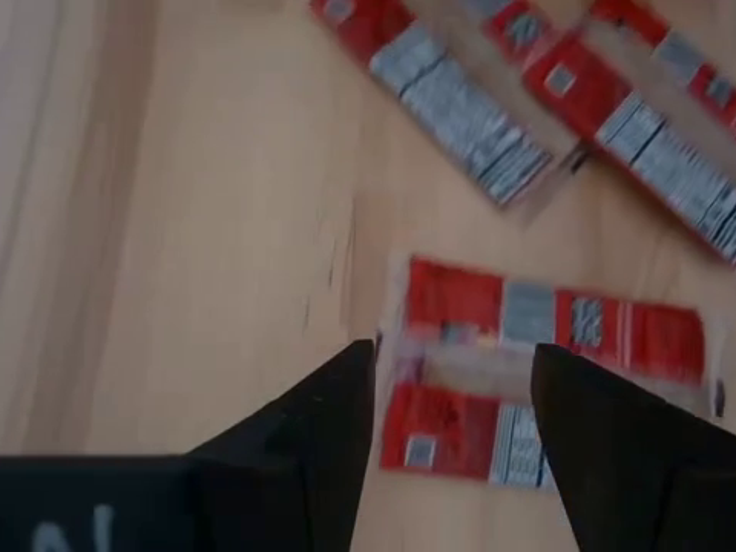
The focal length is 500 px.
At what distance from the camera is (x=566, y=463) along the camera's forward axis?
0.09 m

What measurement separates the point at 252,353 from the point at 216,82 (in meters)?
0.14

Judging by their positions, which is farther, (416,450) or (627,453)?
(416,450)

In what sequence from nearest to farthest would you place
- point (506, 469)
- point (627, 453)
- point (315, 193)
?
point (627, 453)
point (506, 469)
point (315, 193)

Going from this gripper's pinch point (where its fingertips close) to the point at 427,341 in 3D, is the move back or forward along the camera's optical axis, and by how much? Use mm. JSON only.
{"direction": "forward", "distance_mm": 136}

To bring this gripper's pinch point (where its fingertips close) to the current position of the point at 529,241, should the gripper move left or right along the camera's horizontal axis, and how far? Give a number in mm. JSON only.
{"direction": "right", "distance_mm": 67}

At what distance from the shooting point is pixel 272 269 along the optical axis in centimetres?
25.1

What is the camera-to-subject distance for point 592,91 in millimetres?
264

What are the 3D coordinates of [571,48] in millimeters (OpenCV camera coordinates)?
(115, -129, 270)

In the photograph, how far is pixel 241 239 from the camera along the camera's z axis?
0.832ft

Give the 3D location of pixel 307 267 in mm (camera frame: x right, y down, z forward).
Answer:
(-30, -4, 252)

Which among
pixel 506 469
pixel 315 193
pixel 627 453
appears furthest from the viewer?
pixel 315 193

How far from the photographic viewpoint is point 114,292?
0.798 ft

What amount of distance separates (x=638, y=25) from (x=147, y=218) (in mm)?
293

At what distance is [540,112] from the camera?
0.878 feet

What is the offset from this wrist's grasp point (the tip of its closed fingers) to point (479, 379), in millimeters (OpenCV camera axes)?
(33, 30, 128)

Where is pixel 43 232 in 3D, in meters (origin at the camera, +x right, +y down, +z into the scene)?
(-0.152, -0.021, 0.248)

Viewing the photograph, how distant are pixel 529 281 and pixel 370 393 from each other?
0.595ft

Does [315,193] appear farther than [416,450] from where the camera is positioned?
Yes

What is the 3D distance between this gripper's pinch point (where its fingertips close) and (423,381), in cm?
13.4

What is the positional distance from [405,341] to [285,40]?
17.8 cm

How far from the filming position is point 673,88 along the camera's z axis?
0.887ft

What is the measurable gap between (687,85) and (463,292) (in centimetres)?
18.4

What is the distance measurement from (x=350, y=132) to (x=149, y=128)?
0.10 meters

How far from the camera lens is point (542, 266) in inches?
10.22

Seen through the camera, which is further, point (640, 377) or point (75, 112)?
point (75, 112)

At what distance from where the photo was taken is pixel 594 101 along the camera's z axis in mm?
263
